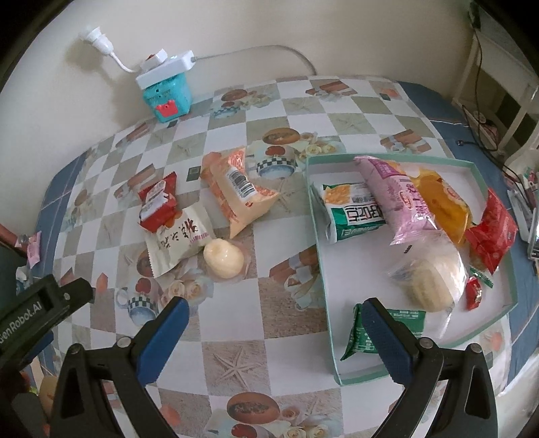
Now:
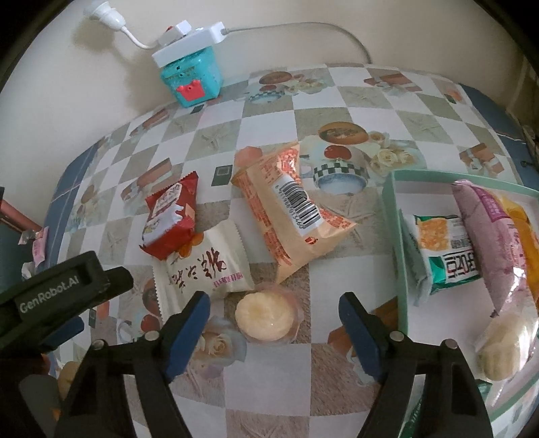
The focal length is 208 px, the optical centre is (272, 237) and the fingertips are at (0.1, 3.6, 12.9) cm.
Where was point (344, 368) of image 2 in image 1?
[284, 295]
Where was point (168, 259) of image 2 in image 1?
[157, 232]
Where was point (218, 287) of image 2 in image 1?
[192, 243]
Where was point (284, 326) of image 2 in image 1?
[236, 262]
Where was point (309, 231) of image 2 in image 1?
[247, 198]
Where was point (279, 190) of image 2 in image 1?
[229, 176]
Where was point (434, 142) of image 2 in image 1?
[357, 134]
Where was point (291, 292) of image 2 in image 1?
[241, 244]
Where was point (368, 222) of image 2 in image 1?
[295, 195]
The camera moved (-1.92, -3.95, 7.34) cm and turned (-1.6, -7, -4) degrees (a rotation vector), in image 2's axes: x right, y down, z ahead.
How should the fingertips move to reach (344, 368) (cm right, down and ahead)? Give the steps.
Match in image 1: (284, 295)
Lens distortion: too large to triangulate
Depth by eye ≈ 11.7 cm
Right of the camera ≈ 5.0 cm
Down from the camera ≈ 9.1 cm
Offset = (right, down, depth) - fingertips = (5.0, 9.1, 11.7) - (0.1, 3.6, 12.9) = (4.9, 5.5, -1.2) cm
Would the fingertips close on that exact spot? no
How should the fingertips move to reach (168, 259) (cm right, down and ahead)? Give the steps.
Match in image 1: (157, 232)
Lens distortion: too large to triangulate
Depth by eye ≈ 15.6 cm
Right of the camera ≈ -8.7 cm
Down from the camera ≈ 1.9 cm
Offset = (right, down, depth) - fingertips = (-8.7, 1.9, 15.6) - (0.1, 3.6, 12.9) = (-8.8, -1.7, 2.7) cm
Would the fingertips close on that exact spot? no
